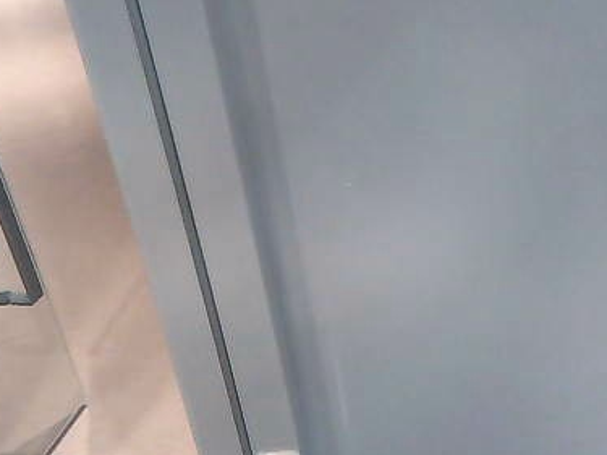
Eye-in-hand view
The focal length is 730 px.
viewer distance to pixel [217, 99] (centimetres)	24.7
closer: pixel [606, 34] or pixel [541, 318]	pixel [606, 34]
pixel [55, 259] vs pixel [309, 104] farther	pixel [55, 259]
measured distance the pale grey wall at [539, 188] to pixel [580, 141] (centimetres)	2.1
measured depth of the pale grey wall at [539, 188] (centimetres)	25.2
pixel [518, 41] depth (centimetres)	23.0
